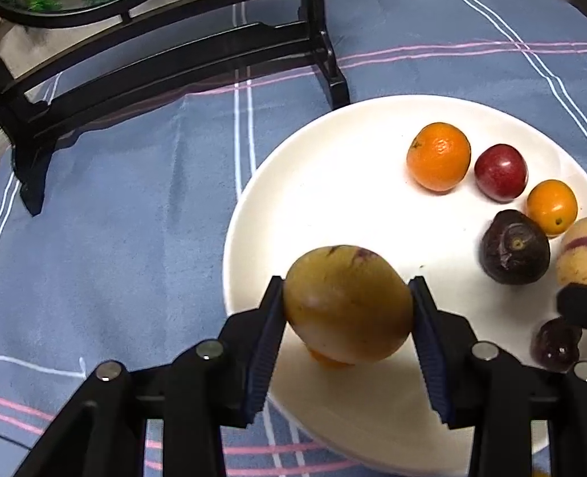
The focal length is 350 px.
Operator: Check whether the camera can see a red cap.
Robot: No
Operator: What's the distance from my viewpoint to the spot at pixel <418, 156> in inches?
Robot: Approx. 8 inches
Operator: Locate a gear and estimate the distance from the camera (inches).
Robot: I don't see a gear.
